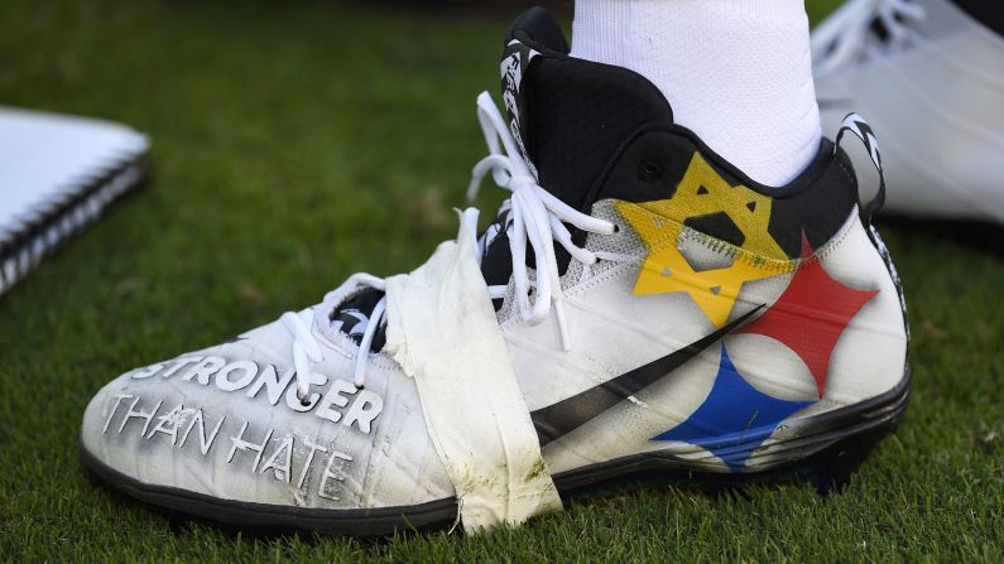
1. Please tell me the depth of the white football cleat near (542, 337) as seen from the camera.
It's 59.6 centimeters away.
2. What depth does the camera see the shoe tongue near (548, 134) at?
Close to 59.4 centimeters.
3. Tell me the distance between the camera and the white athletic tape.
59.7 centimeters from the camera.
